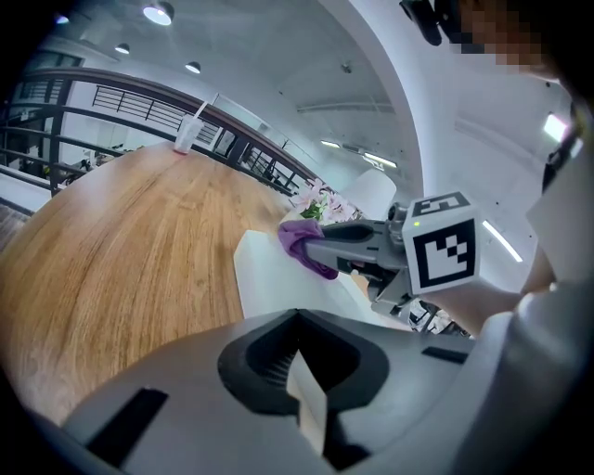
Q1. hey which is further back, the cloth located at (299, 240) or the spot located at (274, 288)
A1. The cloth sits farther back.

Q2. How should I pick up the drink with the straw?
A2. Hold the cup gently around its sides and keep it upright so it doesn't spill.

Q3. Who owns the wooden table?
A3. I can't tell from the photo who owns it.

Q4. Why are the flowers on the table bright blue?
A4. They aren't blue; the flowers are pale pink.

